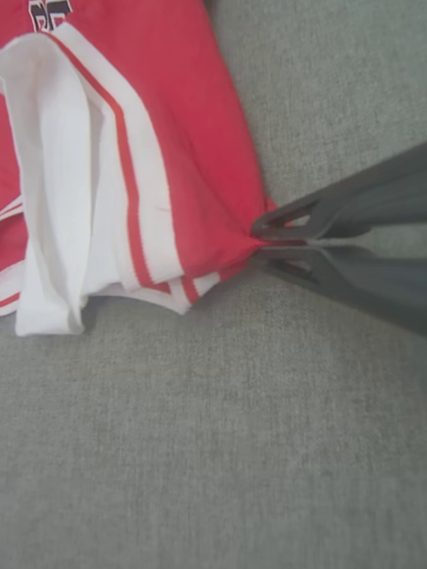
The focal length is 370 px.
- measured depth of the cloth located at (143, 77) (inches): 5.9
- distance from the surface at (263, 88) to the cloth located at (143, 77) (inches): 2.1
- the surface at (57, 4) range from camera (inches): 7.9
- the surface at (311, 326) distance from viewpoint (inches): 4.3
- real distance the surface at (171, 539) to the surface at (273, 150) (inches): 4.9
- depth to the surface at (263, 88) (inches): 5.4
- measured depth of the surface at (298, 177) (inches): 4.8
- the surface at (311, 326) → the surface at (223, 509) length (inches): 2.1
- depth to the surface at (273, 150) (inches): 5.1
